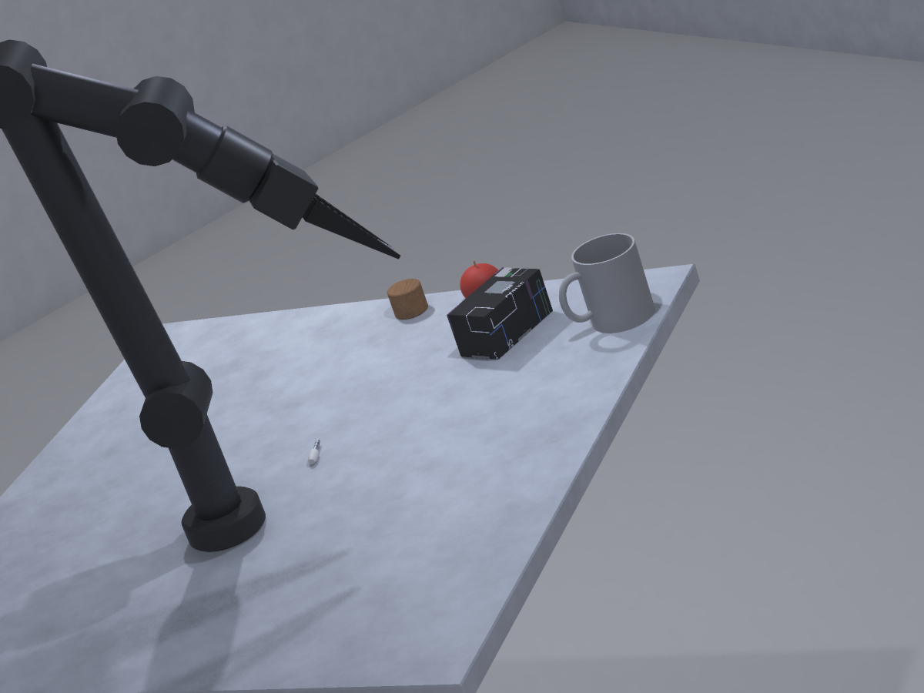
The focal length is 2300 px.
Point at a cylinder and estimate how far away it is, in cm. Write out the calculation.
Position in the image: (407, 299)
Endpoints: (401, 281), (414, 317)
Size in the image = sqrt((414 - 401)^2 + (317 - 281)^2) = 38 px
Actual size ≈ 5.5 cm
Distance from the camera = focal length * actual size / size in the image = 2300 * 5.5 / 38 = 332.9 cm
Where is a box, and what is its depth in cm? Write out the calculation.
Position in the image: (500, 313)
Endpoints: (458, 349), (541, 277)
Size in the image = sqrt((541 - 458)^2 + (349 - 277)^2) = 110 px
Actual size ≈ 15.1 cm
Distance from the camera = focal length * actual size / size in the image = 2300 * 15.1 / 110 = 315.7 cm
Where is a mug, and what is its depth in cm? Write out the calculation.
Position in the image: (610, 284)
Endpoints: (588, 241), (615, 332)
Size in the image = sqrt((615 - 588)^2 + (332 - 241)^2) = 95 px
Actual size ≈ 13.0 cm
Distance from the camera = focal length * actual size / size in the image = 2300 * 13.0 / 95 = 314.7 cm
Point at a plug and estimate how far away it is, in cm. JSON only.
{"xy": [314, 453], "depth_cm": 296.0}
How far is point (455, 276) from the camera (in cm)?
557.9
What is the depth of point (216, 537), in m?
2.81
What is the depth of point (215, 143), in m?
2.60
